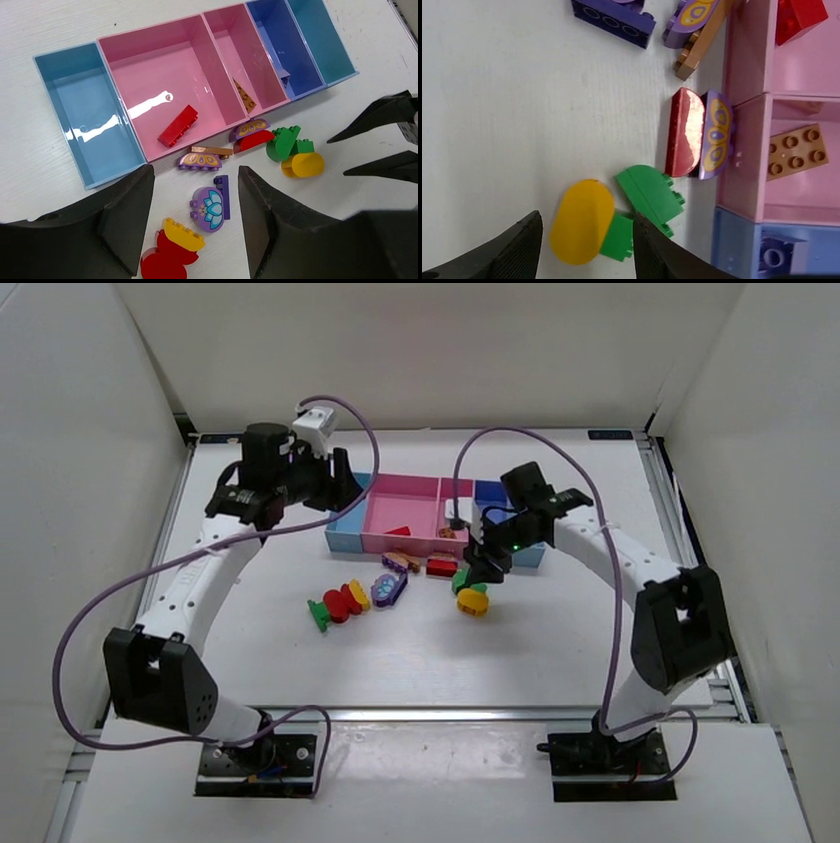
How far off are the gripper fingertips from the yellow oval lego located at (581, 221)?
Answer:
about 83 mm
